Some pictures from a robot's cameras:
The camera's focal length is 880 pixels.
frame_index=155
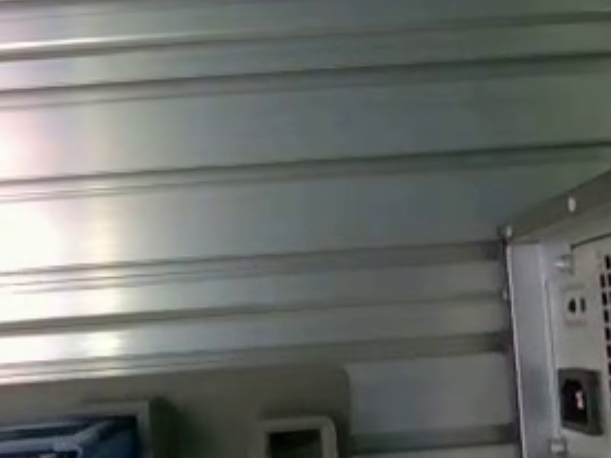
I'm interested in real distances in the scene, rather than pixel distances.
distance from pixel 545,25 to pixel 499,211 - 0.086 metres
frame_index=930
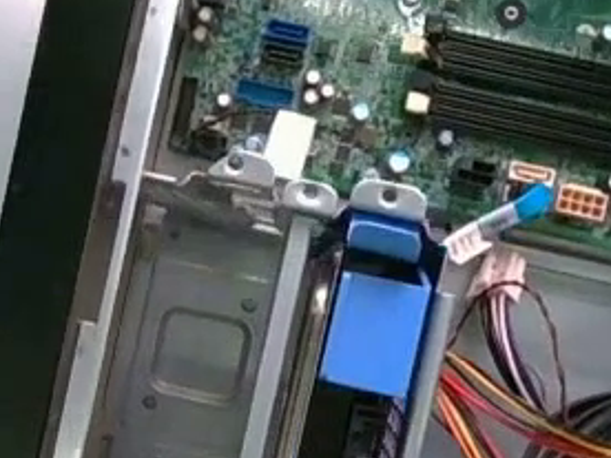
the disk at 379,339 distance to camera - 0.203 metres
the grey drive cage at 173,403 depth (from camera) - 0.353 metres
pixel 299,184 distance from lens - 0.203 metres
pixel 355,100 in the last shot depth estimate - 0.346 metres
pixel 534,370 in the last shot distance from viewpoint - 0.325 metres
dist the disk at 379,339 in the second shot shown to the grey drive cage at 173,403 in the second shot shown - 0.173 metres
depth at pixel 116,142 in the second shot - 0.193 metres
